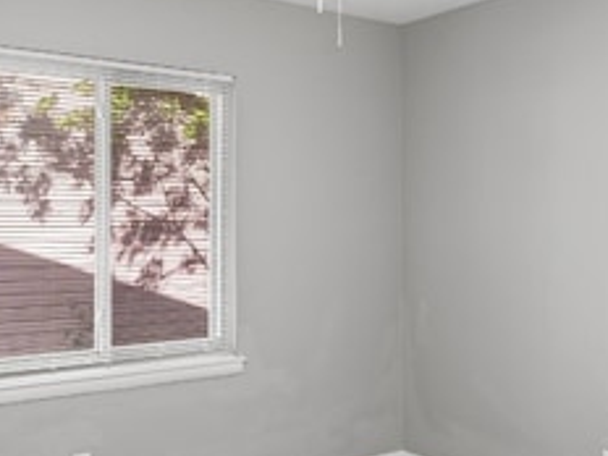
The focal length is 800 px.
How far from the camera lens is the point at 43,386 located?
3.30 meters

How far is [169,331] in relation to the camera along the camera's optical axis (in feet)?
12.5

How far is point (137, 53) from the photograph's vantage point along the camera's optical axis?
11.8ft

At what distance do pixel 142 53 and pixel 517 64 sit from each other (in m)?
1.82

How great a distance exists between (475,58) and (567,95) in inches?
23.7

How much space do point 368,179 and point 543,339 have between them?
50.6 inches

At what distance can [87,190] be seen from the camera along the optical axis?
139 inches

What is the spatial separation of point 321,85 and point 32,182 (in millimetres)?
1646

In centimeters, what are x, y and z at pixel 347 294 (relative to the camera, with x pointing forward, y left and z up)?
(439, -23, -37)

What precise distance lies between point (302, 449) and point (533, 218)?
167 centimetres

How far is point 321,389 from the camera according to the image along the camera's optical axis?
14.0ft

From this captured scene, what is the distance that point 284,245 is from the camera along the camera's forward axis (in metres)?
4.12

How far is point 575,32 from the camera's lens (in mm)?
3724

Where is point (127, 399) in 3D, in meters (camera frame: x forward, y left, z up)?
(3.57, 0.81, -0.78)

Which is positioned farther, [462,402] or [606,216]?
[462,402]

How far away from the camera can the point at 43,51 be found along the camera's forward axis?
3336 mm

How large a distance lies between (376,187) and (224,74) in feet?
3.73

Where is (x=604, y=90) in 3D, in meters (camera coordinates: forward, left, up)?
(3.61, -1.33, 0.61)

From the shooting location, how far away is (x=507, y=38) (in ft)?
13.2

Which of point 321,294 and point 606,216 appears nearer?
point 606,216

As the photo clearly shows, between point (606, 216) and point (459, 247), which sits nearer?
point (606, 216)
